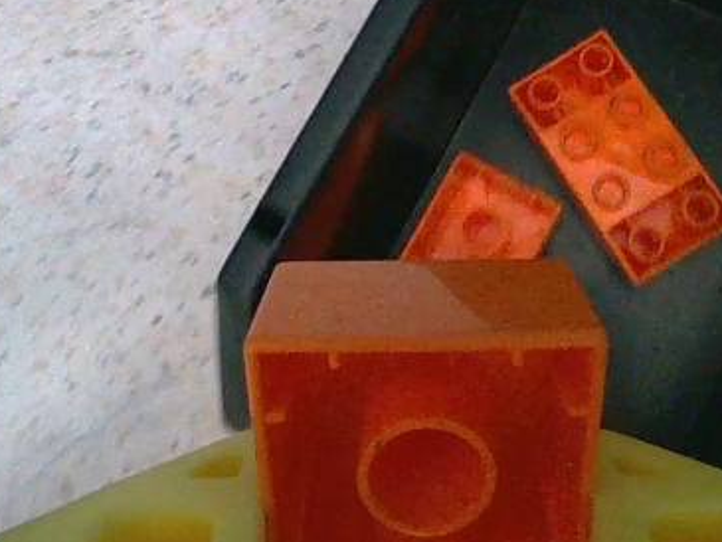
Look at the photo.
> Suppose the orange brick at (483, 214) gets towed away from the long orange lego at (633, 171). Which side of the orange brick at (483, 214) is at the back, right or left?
right
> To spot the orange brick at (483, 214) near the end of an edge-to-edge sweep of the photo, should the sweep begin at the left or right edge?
left
